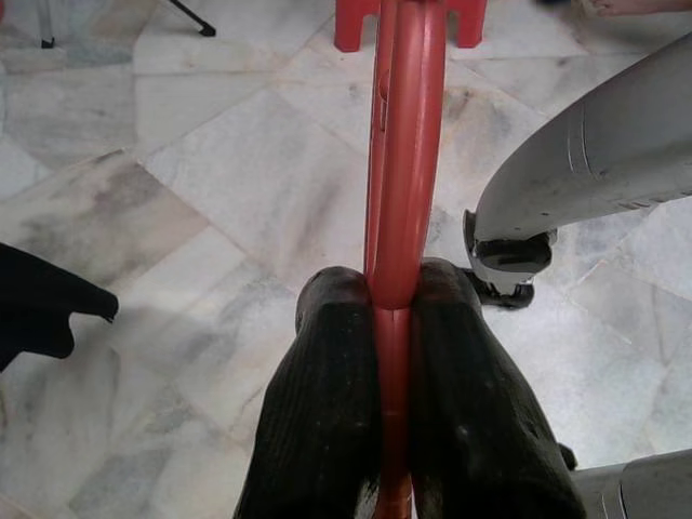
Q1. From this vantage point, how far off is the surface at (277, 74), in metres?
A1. Around 1.027 metres.

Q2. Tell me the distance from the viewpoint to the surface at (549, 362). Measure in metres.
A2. The surface at (549, 362) sits about 0.800 metres away.

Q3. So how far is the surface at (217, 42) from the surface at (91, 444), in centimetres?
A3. ~92.3 centimetres

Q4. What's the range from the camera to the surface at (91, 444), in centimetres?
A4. It's about 81.3 centimetres away.

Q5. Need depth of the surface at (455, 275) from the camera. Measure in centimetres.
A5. About 8.0 centimetres from the camera.

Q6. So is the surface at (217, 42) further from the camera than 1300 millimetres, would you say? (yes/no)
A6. no

